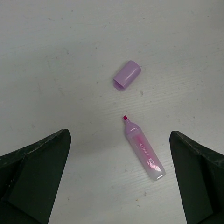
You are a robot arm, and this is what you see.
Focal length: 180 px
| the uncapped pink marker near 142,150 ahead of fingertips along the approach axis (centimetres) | 4.3 |
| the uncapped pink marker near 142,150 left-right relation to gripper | right |
